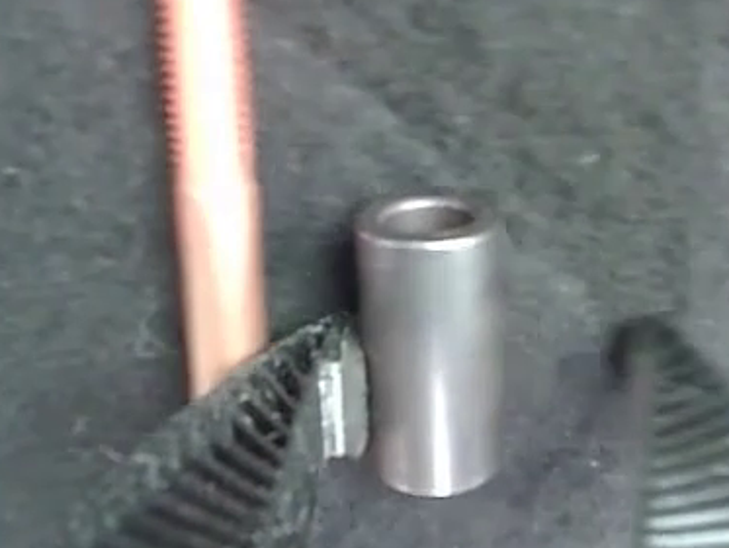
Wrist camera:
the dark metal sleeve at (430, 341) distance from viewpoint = 4.5 in.
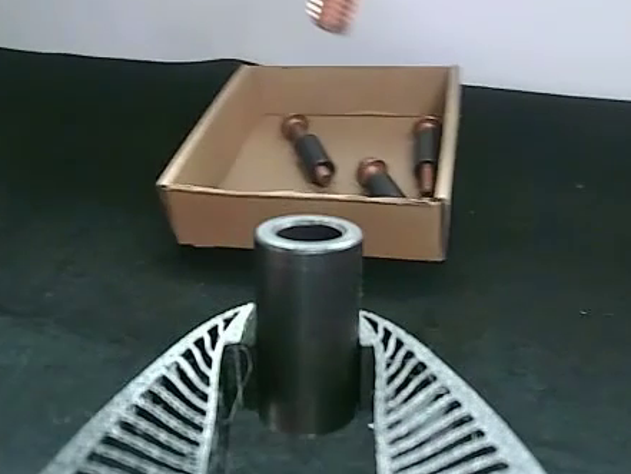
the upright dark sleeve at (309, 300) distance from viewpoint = 4.6 in.
